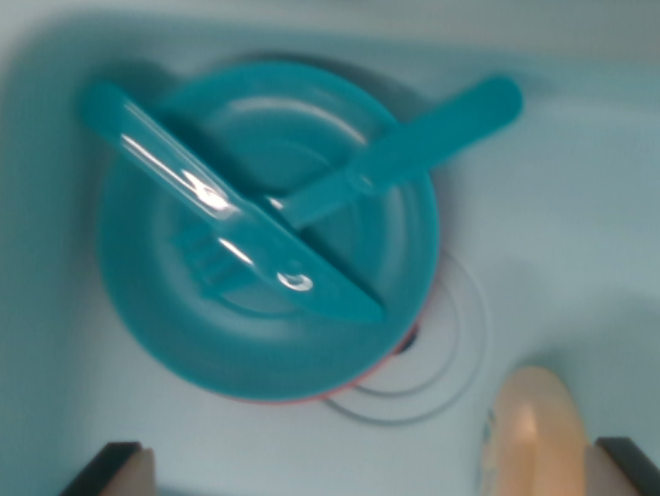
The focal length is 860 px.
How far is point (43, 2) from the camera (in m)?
0.197
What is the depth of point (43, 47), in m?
0.210
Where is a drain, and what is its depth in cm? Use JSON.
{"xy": [419, 381], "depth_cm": 26.3}
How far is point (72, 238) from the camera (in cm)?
24.9
